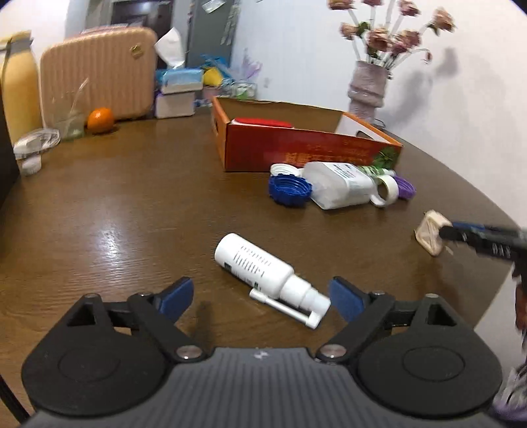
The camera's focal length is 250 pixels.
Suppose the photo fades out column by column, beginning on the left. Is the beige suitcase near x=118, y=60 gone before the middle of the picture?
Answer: Yes
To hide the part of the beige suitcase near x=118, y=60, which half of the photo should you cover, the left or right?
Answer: Left
